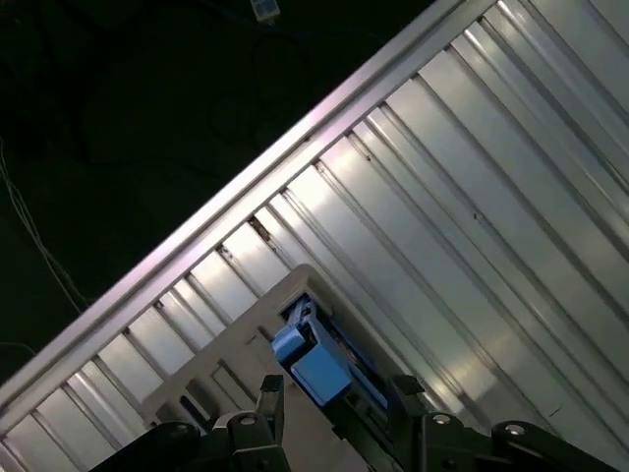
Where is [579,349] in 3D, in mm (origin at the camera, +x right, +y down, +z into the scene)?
(245, 99, 354)

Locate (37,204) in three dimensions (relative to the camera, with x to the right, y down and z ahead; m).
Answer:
(-0.870, -0.119, 1.219)

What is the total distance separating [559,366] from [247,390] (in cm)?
28.7

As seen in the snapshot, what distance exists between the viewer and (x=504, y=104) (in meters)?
0.354

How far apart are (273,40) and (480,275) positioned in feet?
3.542

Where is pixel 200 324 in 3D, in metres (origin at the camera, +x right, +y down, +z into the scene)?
(-0.106, 0.077, 0.364)

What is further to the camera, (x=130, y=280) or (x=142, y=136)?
(x=142, y=136)

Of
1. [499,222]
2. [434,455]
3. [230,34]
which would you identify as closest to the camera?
[434,455]

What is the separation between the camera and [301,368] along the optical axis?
20.2 cm

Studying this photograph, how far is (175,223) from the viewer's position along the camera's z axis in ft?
3.952

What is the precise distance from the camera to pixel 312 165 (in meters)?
0.359

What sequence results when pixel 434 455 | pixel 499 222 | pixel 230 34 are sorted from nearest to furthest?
pixel 434 455 → pixel 499 222 → pixel 230 34

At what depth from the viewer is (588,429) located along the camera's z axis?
35.5cm

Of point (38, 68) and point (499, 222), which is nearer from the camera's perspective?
point (499, 222)

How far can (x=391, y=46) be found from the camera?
1.155 ft

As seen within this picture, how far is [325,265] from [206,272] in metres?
0.111

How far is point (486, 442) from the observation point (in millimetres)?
110

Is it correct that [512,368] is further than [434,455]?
Yes

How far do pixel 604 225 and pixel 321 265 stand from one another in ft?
0.859

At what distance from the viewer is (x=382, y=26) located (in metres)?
1.180

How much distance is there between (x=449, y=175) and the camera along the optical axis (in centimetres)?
35.7

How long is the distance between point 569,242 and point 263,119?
0.993 metres

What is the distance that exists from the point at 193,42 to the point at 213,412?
3.836 feet
